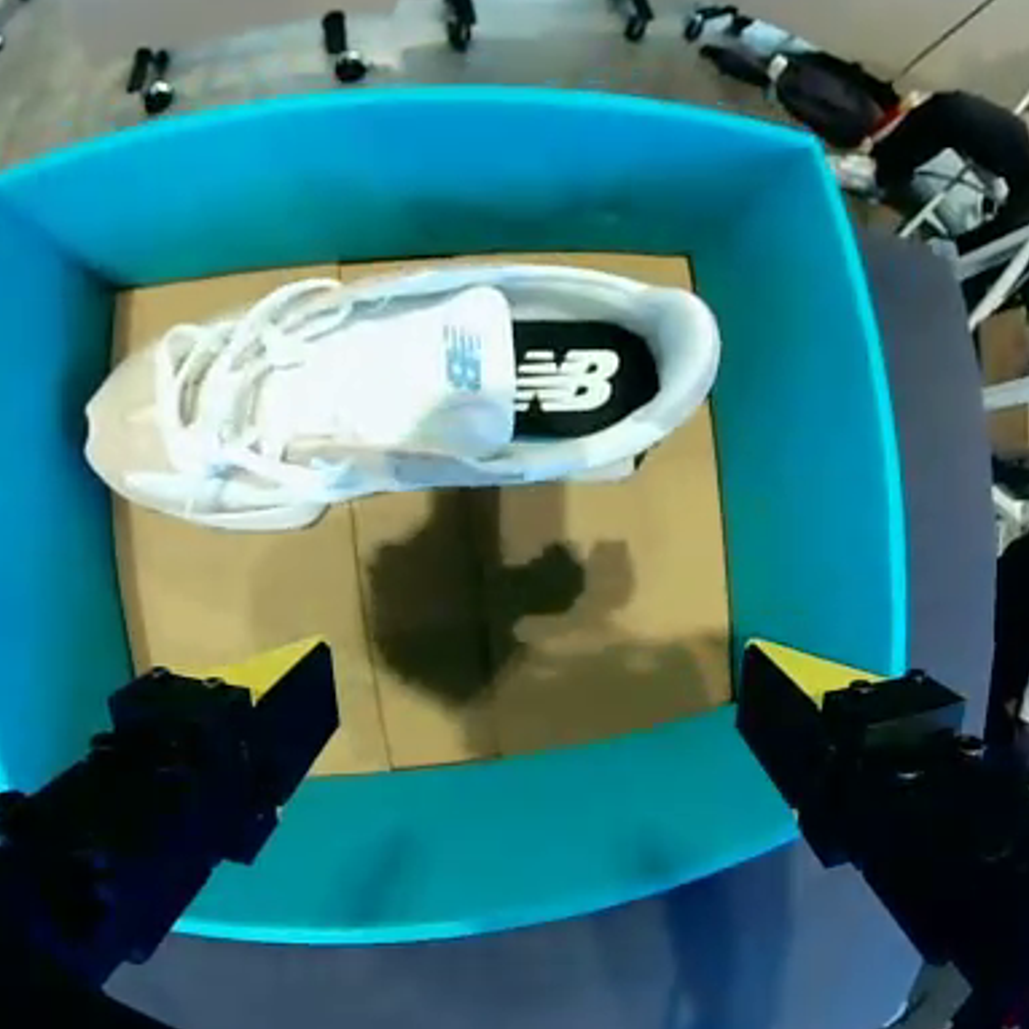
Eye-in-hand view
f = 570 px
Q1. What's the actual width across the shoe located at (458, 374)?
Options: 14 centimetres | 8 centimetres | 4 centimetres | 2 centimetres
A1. 8 centimetres

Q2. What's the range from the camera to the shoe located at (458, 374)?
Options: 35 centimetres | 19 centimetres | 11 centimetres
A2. 19 centimetres

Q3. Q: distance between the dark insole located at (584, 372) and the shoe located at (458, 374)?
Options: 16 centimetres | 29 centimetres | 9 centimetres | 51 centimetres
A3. 9 centimetres

